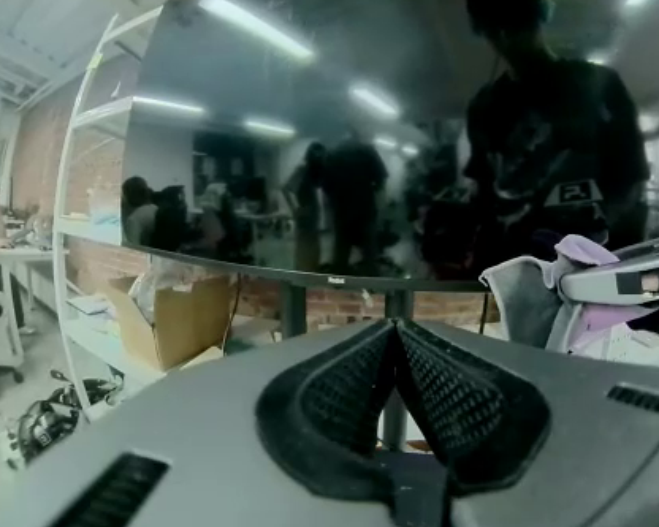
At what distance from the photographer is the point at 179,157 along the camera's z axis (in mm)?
428

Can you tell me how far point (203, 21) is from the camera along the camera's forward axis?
0.368 metres

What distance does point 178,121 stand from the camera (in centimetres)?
42.0

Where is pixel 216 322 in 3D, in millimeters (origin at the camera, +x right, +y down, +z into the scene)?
(-444, 238, 961)

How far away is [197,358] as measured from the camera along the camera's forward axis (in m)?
0.813

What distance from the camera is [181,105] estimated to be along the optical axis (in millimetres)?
410

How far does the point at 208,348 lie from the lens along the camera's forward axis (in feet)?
2.980

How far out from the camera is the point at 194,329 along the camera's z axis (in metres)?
0.838

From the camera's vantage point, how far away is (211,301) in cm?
92.2

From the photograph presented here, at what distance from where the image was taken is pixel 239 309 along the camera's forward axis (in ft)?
4.516
